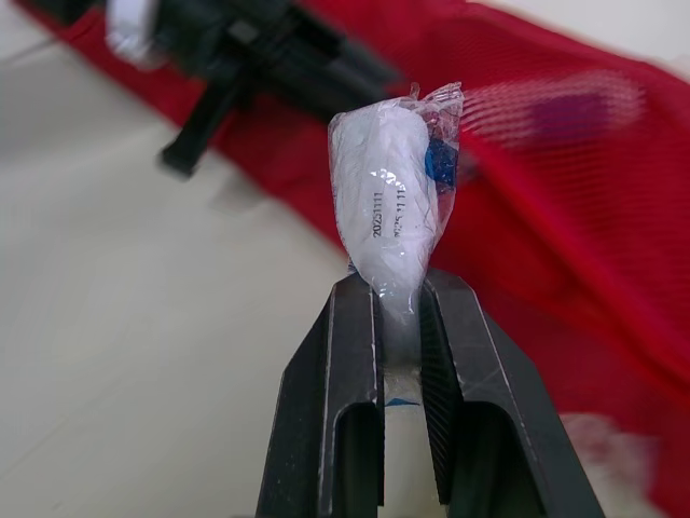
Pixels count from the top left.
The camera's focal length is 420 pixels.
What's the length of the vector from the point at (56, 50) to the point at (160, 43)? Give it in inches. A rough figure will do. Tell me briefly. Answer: That's roughly 4in.
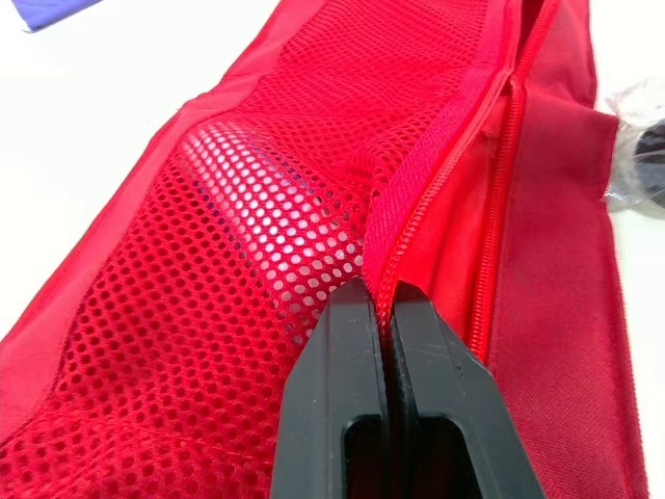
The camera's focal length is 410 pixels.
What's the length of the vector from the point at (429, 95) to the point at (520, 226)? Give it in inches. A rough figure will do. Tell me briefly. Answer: That's roughly 2in.
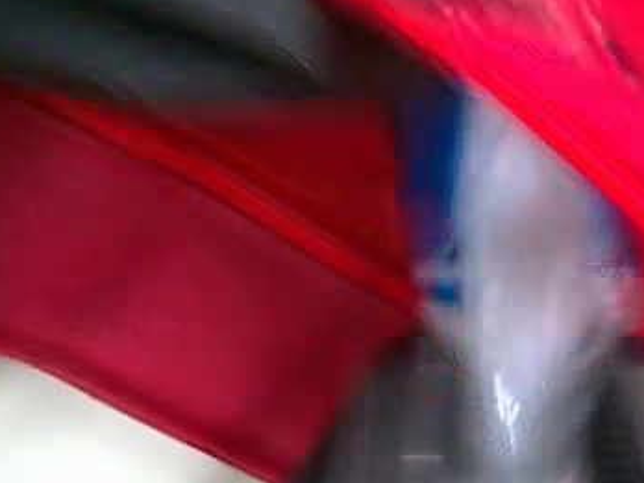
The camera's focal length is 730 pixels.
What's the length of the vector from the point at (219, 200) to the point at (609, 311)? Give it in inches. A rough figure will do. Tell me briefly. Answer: That's roughly 2in.
